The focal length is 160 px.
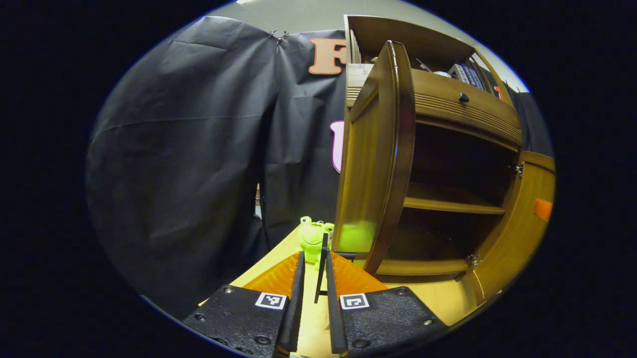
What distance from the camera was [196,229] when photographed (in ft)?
1.267

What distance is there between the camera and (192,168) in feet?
1.194

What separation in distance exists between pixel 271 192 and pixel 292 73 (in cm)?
69.8

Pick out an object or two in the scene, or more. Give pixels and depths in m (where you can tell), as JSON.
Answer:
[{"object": "counter", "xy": [438, 298]}, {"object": "green frog toy", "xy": [312, 236], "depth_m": 0.515}]

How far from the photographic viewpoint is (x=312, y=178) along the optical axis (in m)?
0.779

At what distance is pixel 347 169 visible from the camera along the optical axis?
35.2cm

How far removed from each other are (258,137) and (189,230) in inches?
17.78

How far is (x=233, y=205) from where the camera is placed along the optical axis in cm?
51.5

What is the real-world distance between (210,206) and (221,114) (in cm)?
34.6

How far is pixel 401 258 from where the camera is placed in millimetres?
398

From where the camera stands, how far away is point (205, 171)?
0.399 metres

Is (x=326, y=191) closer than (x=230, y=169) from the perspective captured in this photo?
No

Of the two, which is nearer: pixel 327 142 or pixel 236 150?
pixel 236 150

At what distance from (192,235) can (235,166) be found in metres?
0.310

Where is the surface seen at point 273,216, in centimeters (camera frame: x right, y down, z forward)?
(-22.1, 20.5, 75.6)

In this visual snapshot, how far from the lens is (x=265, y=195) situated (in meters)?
0.711

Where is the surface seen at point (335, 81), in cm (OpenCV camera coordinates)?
(8.6, -55.4, 64.4)

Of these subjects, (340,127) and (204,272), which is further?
(340,127)
